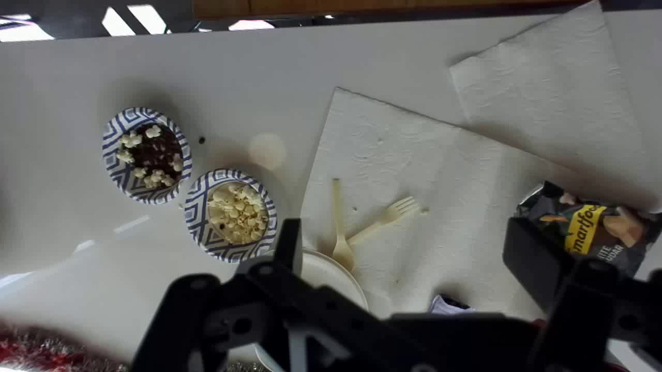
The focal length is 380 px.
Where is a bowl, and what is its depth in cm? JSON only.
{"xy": [136, 117], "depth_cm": 57.7}
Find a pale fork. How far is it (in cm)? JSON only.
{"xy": [405, 205], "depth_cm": 54.6}
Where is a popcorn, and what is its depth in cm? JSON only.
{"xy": [152, 132], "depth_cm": 59.2}
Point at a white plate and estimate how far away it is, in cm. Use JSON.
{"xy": [322, 272], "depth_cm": 59.5}
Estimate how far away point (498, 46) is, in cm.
47.4
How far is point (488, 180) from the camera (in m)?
0.514
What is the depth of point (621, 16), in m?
0.441
